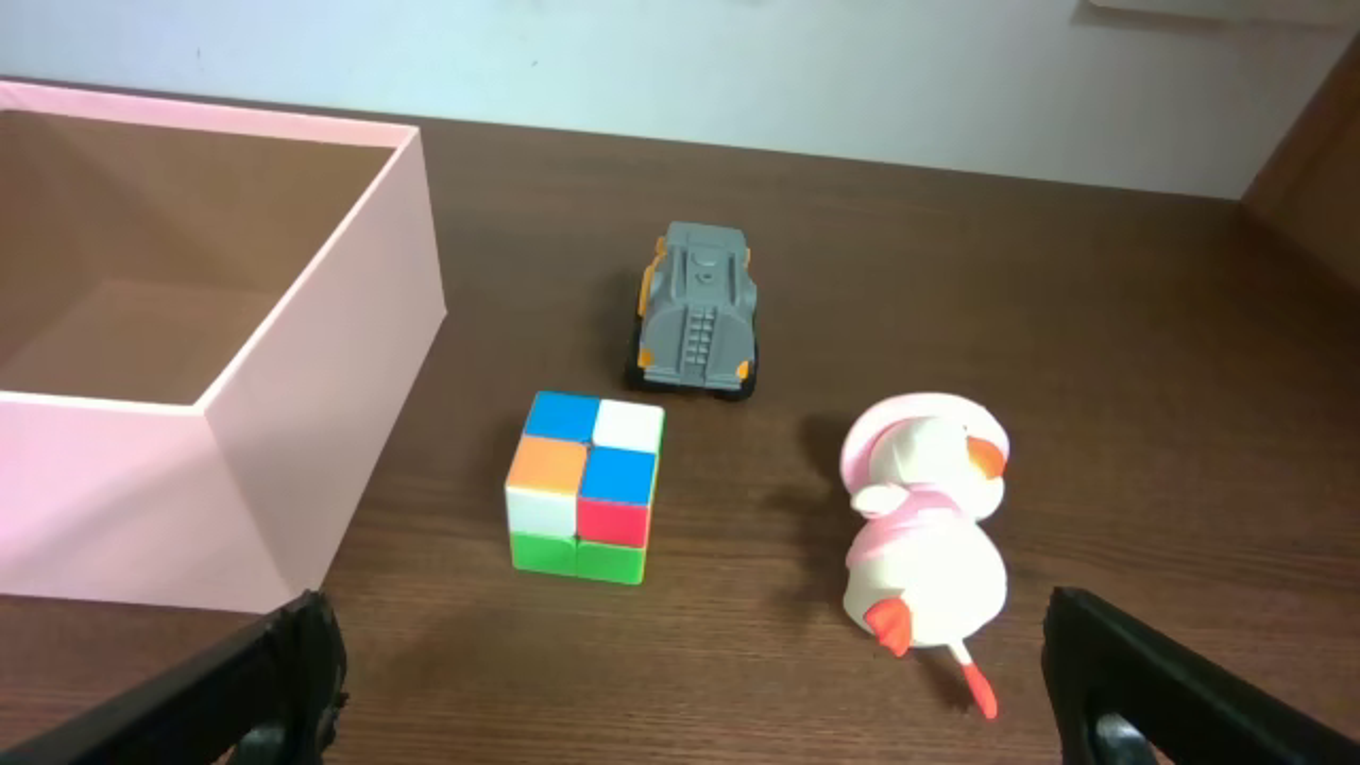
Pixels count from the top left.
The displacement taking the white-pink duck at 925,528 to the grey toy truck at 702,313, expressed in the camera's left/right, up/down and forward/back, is 3.0 in left, 3.1 in up and 2.2 in forward.
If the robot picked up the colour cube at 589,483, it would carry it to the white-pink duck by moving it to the right in the frame.
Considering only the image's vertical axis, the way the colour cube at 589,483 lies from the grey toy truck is down.
